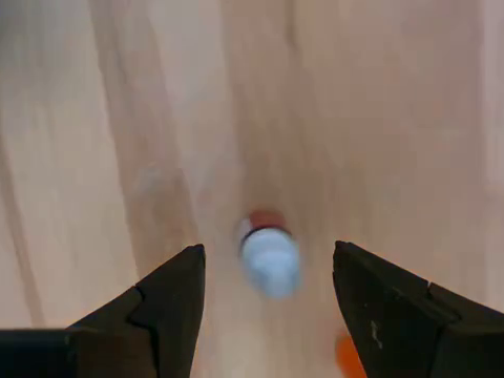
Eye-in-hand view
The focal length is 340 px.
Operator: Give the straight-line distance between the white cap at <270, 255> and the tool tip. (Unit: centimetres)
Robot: 0.3 centimetres.
